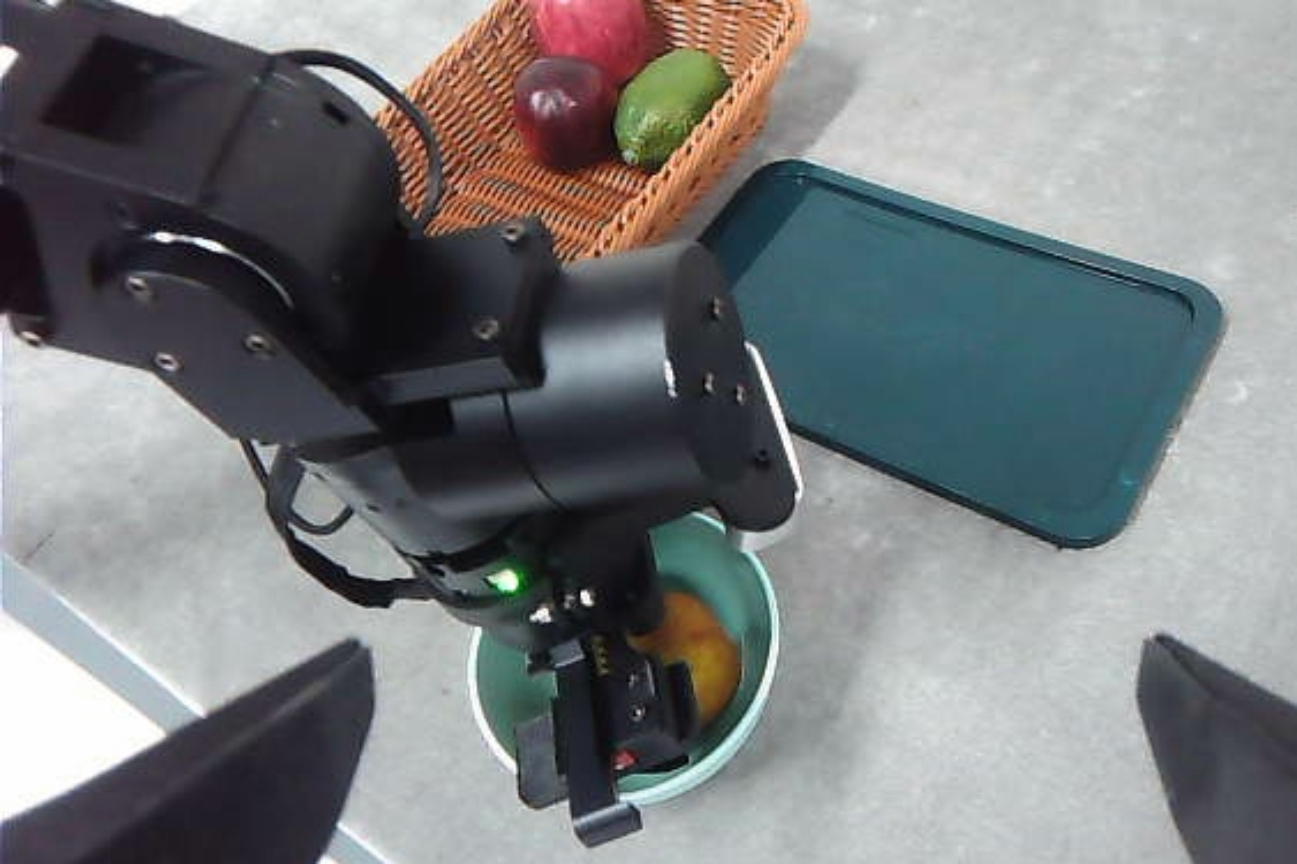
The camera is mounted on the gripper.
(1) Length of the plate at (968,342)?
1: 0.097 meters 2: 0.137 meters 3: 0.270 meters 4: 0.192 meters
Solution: 3: 0.270 meters
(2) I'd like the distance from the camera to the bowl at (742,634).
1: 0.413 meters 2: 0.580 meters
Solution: 1: 0.413 meters
